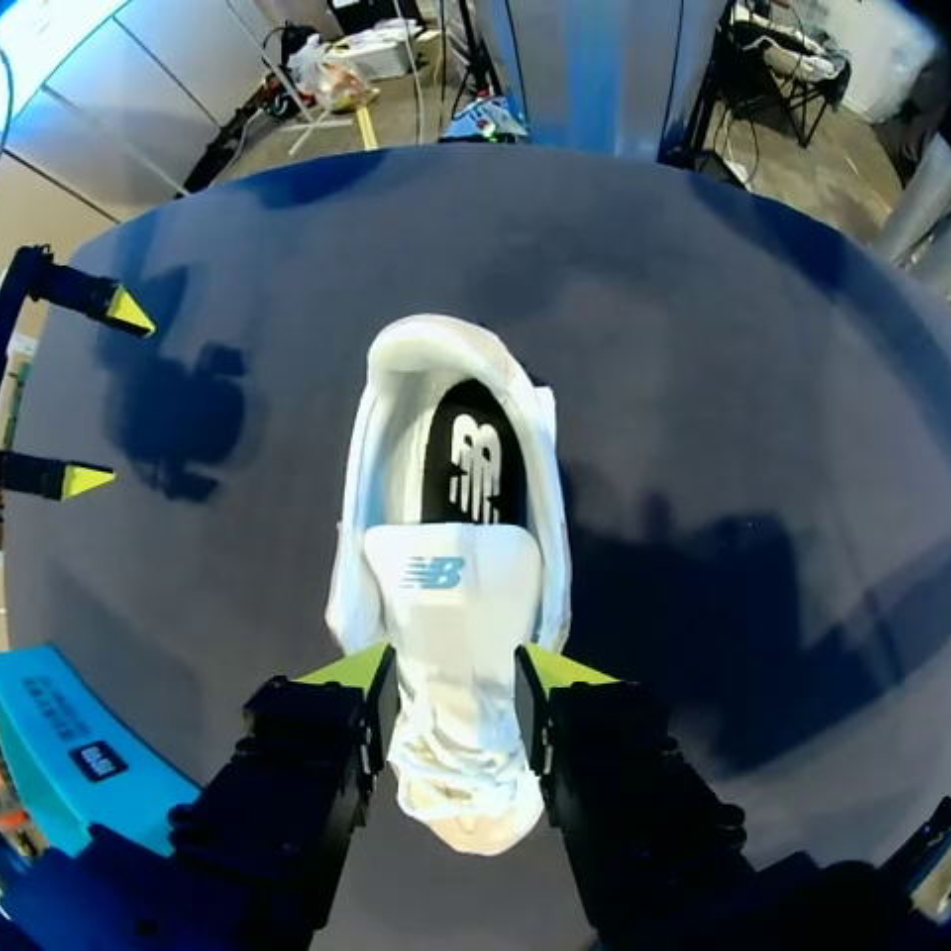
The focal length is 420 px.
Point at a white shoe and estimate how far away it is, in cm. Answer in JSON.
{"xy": [450, 563], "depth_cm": 15.6}
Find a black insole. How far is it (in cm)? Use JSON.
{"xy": [472, 470], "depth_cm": 20.7}
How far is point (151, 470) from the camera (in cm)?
31.3
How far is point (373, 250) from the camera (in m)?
0.282
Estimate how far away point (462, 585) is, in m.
0.154
